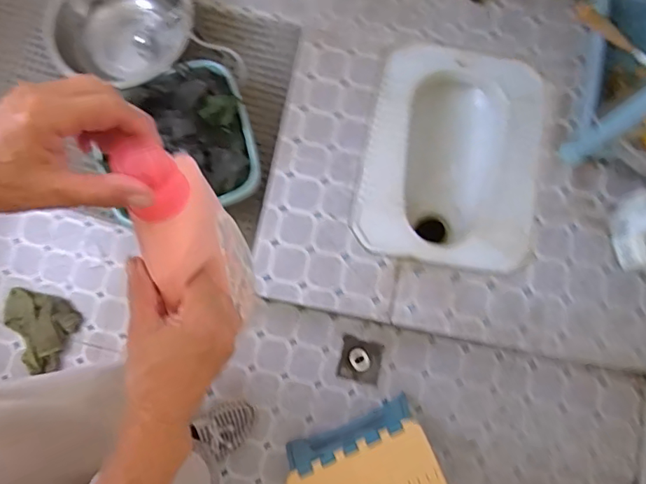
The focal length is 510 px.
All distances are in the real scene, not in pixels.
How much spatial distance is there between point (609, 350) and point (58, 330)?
1.18 metres

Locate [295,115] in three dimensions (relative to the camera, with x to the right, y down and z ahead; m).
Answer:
(-0.059, -0.275, 1.101)

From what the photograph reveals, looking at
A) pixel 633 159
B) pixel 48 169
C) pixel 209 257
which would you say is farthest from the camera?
pixel 633 159

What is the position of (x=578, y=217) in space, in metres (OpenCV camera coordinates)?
(0.549, -0.052, 1.093)

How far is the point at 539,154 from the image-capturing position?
3.748 feet

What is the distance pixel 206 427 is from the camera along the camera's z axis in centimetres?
105.2

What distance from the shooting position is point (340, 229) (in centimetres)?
107.1

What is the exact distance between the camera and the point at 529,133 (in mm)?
1154

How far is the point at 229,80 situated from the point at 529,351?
2.770 ft

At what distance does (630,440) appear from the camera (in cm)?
110.8

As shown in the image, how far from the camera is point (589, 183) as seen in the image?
114.0 centimetres

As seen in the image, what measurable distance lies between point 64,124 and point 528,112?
1074 mm

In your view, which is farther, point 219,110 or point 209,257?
point 219,110

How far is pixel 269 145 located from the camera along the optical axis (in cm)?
123.0

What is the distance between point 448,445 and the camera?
1.11 m

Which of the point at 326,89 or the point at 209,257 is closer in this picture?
the point at 209,257

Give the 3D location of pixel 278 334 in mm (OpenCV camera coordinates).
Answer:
(-100, 208, 1140)

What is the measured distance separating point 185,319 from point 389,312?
701 millimetres

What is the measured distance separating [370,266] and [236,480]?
537 mm

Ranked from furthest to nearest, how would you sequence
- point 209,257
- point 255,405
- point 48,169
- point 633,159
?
point 255,405
point 633,159
point 209,257
point 48,169

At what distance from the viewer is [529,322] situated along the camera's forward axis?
104.2 centimetres

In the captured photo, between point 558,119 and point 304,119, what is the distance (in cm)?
57.8
